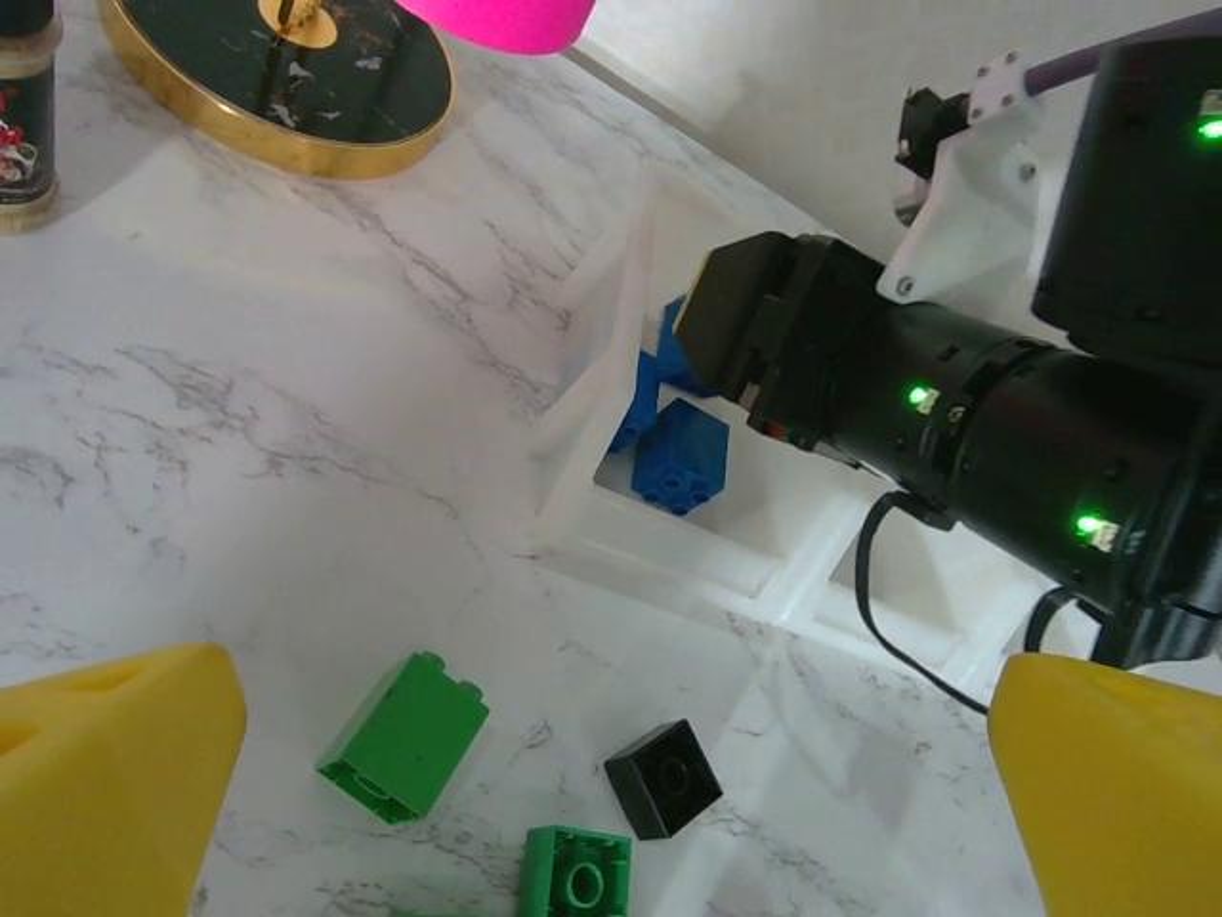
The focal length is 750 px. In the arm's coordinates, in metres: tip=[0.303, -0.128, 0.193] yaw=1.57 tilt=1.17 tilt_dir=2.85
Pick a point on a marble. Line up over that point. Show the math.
Marble: at (277, 381)
Spot straight below the gripper: (284, 816)
Error right in the picture ≈ -0.039 m
Error up in the picture ≈ 0.149 m
Picture right, in the arm's axes = (cos(yaw), sin(yaw)) = (cos(1.57), sin(1.57)) = (0.001, 1.000)
Picture up, in the arm's axes = (-sin(yaw), cos(yaw)) = (-1.000, 0.001)
Move = error right × picture right + error up × picture up = -0.039 × (0.001, 1.000) + 0.149 × (-1.000, 0.001) = (-0.149, -0.039) m
Target = tip + move = (0.303, -0.128) + (-0.149, -0.039) = (0.154, -0.167) m
Distance to move = √((-0.149)² + (-0.039)²) = 0.154 m
Already lined up (within 0.02 m)? 0.154 ≥ 0.02, so no
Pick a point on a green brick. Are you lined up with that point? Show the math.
Green brick: at (401, 746)
Spot straight below the gripper: (284, 816)
Error right in the picture ≈ 0.022 m
Error up in the picture ≈ 0.018 m
Picture right, in the arm's axes = (cos(yaw), sin(yaw)) = (cos(1.57), sin(1.57)) = (0.001, 1.000)
Picture up, in the arm's axes = (-sin(yaw), cos(yaw)) = (-1.000, 0.001)
Move = error right × picture right + error up × picture up = 0.022 × (0.001, 1.000) + 0.018 × (-1.000, 0.001) = (-0.018, 0.022) m
Target = tip + move = (0.303, -0.128) + (-0.018, 0.022) = (0.285, -0.106) m
Distance to move = √((-0.018)² + 0.022²) = 0.028 m
Lined up (within 0.02 m)? 0.028 ≥ 0.02, so no
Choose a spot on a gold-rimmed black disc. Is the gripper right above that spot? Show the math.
Gold-rimmed black disc: at (354, 106)
Spot straight below the gripper: (284, 816)
Error right in the picture ≈ -0.045 m, ignoring height (the point only appears right of the landing spot because of the viewpoint)
Error up in the picture ≈ 0.292 m
Picture right, in the arm's axes = (cos(yaw), sin(yaw)) = (cos(1.57), sin(1.57)) = (0.001, 1.000)
Picture up, in the arm's axes = (-sin(yaw), cos(yaw)) = (-1.000, 0.001)
Move = error right × picture right + error up × picture up = -0.045 × (0.001, 1.000) + 0.292 × (-1.000, 0.001) = (-0.292, -0.045) m
Target = tip + move = (0.303, -0.128) + (-0.292, -0.045) = (0.011, -0.173) m
Distance to move = √((-0.292)² + (-0.045)²) = 0.295 m
Lined up (within 0.02 m)? 0.295 ≥ 0.02, so no
